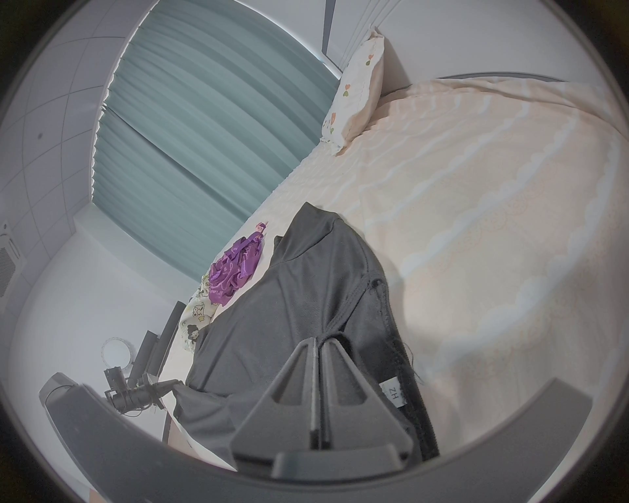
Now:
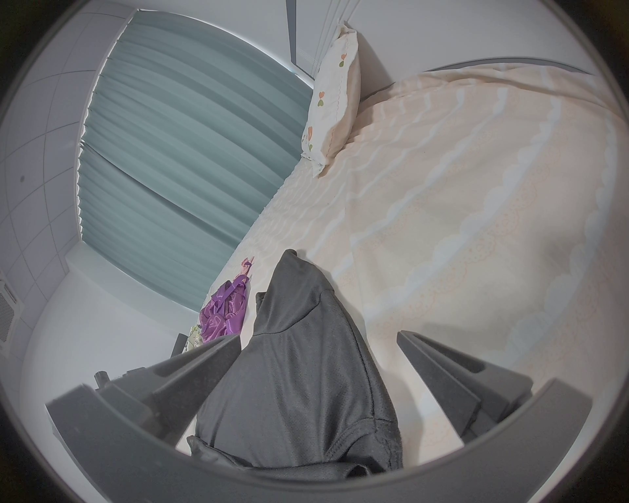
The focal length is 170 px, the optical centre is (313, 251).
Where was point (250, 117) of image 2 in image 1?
[274, 98]
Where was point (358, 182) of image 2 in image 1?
[369, 157]
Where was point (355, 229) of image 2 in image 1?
[363, 185]
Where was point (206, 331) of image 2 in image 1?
[218, 277]
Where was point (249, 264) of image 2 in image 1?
[263, 226]
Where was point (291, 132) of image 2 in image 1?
[312, 117]
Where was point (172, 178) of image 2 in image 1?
[191, 147]
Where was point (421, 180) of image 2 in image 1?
[413, 155]
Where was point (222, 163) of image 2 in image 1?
[242, 138]
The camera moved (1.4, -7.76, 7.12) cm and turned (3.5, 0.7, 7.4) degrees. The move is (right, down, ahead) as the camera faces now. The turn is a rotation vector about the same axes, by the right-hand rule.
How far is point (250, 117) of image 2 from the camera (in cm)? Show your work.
In image 1: (274, 98)
Lens distortion: too large to triangulate
Depth by eye ≈ 109.9 cm
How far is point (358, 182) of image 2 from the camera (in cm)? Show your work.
In image 1: (369, 157)
Lens distortion: too large to triangulate
Depth by eye ≈ 26.2 cm
